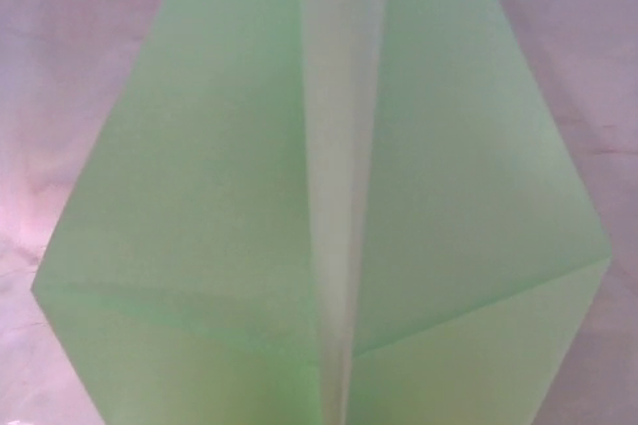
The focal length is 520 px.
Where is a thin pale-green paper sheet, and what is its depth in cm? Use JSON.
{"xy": [330, 210], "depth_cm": 10.1}
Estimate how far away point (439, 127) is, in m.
0.094
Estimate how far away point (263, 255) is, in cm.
10.5
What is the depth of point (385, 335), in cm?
9.8
